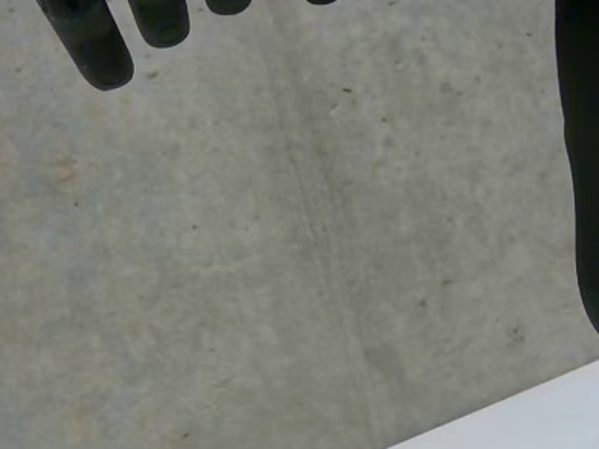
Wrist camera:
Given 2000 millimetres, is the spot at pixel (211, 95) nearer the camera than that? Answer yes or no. Yes.
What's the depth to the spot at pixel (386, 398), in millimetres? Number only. 715
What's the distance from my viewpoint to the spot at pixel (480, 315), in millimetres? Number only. 742
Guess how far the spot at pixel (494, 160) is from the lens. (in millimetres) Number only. 749
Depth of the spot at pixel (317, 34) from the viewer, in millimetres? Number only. 703
